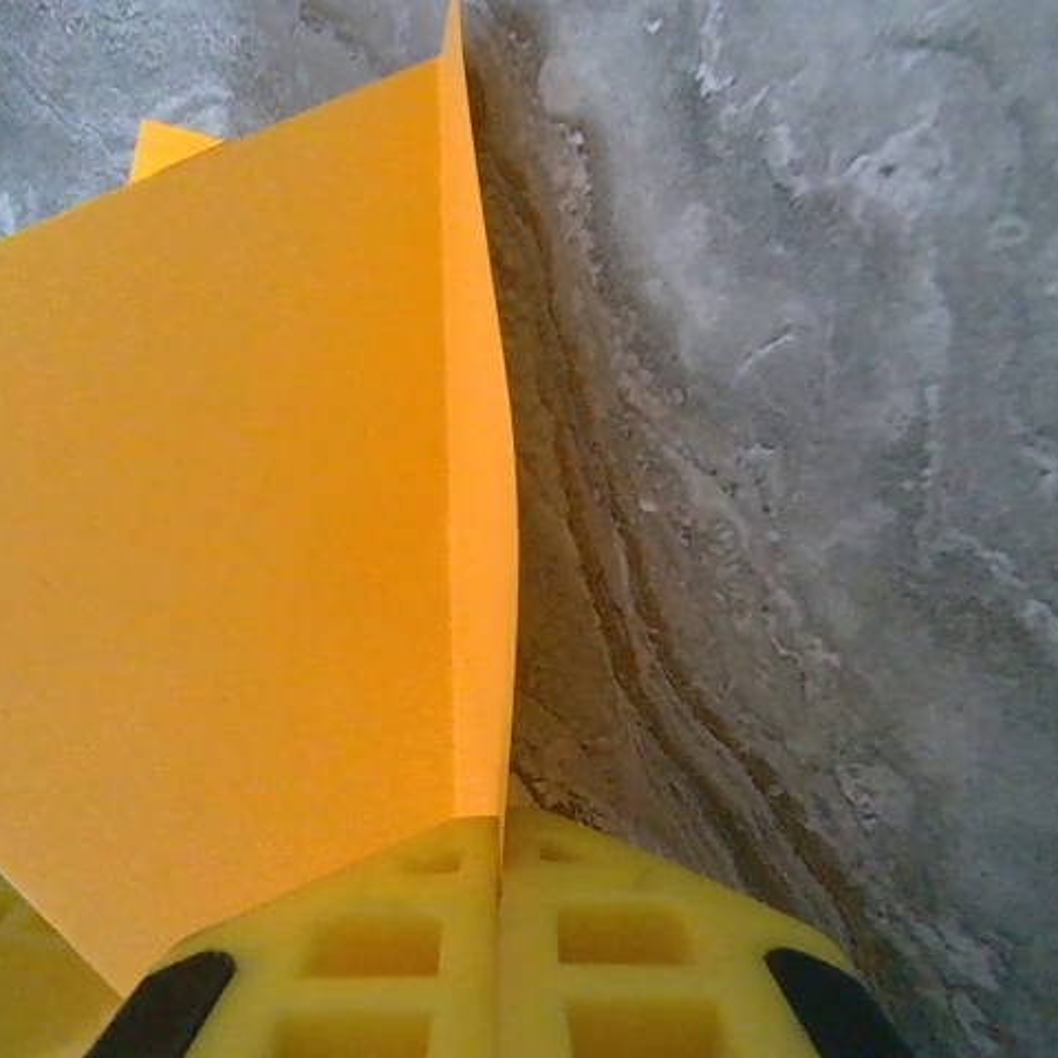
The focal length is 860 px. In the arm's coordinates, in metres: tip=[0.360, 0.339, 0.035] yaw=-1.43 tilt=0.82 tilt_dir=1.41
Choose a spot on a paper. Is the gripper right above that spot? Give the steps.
Paper: pixel (150, 494)
Spot straight below the gripper: (591, 800)
Gap right in the image ≈ -0.039 m
Gap up in the image ≈ 0.038 m
Image right, in the arm's axes = (cos(yaw), sin(yaw)) = (cos(-1.43), sin(-1.43)) = (0.140, -0.990)
Image up, in the arm's axes = (-sin(yaw), cos(yaw)) = (0.990, 0.140)
Move = gap right · image right + gap up · image up = -0.039 · (0.140, -0.990) + 0.038 · (0.990, 0.140) = (0.032, 0.044) m
Target = tip + move = (0.360, 0.339) + (0.032, 0.044) = (0.392, 0.383) m
Distance to move = √(0.032² + 0.044²) = 0.054 m
Lined up (within 0.02 m)? 0.054 ≥ 0.02, so no
